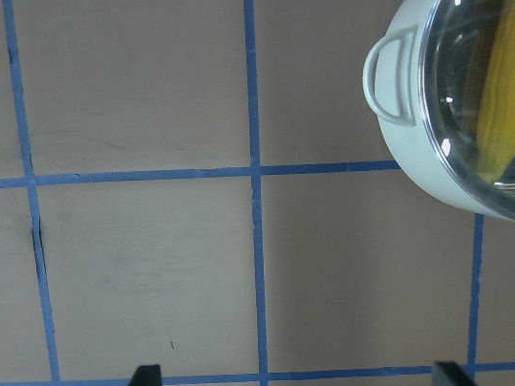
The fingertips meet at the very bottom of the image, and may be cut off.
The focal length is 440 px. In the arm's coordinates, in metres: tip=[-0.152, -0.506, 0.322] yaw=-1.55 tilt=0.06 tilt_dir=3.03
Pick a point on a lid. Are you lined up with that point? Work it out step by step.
Lid: pixel (490, 69)
Where the gripper would land: (272, 219)
Offset right in the picture ≈ 0.188 m
Offset up in the picture ≈ 0.144 m
Picture right, in the arm's axes = (cos(yaw), sin(yaw)) = (cos(-1.55), sin(-1.55)) = (0.021, -1.000)
Picture up, in the arm's axes = (-sin(yaw), cos(yaw)) = (1.000, 0.021)
Move = offset right × picture right + offset up × picture up = 0.188 × (0.021, -1.000) + 0.144 × (1.000, 0.021) = (0.148, -0.185) m
Target = tip + move = (-0.152, -0.506) + (0.148, -0.185) = (-0.004, -0.691) m
Length of the move = √(0.148² + (-0.185)²) = 0.237 m
Lined up (within 0.02 m)? 0.237 ≥ 0.02, so no
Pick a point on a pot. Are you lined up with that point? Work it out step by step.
Pot: pixel (424, 72)
Where the gripper would land: (272, 219)
Offset right in the picture ≈ 0.109 m
Offset up in the picture ≈ 0.133 m
Picture right, in the arm's axes = (cos(yaw), sin(yaw)) = (cos(-1.55), sin(-1.55)) = (0.021, -1.000)
Picture up, in the arm's axes = (-sin(yaw), cos(yaw)) = (1.000, 0.021)
Move = offset right × picture right + offset up × picture up = 0.109 × (0.021, -1.000) + 0.133 × (1.000, 0.021) = (0.135, -0.106) m
Target = tip + move = (-0.152, -0.506) + (0.135, -0.106) = (-0.017, -0.612) m
Length of the move = √(0.135² + (-0.106)²) = 0.172 m
Lined up (within 0.02 m)? 0.172 ≥ 0.02, so no
